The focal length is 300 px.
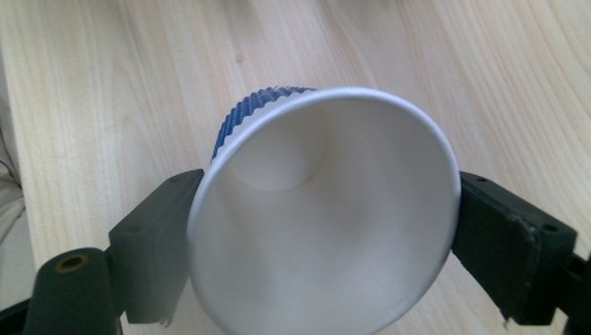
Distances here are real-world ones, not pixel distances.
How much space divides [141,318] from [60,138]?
17.5 centimetres

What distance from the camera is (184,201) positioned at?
7.5cm

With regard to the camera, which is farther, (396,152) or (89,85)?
(89,85)

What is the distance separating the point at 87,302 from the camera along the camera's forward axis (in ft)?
0.168

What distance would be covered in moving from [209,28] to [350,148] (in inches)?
5.53

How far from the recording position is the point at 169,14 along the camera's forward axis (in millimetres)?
208

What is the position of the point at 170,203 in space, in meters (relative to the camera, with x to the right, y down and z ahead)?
(-0.030, 0.009, 0.073)

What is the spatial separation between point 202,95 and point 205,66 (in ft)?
0.068

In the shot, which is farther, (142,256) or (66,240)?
(66,240)

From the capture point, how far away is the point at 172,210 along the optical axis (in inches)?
2.78

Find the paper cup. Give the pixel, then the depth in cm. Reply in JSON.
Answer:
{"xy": [321, 210], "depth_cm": 14.6}

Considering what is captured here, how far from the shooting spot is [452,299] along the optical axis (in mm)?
173

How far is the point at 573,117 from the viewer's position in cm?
19.4

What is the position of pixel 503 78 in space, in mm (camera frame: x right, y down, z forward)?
(139, -59, 200)

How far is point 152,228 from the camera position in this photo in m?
0.063

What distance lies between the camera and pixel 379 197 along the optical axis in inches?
4.49

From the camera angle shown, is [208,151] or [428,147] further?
[208,151]
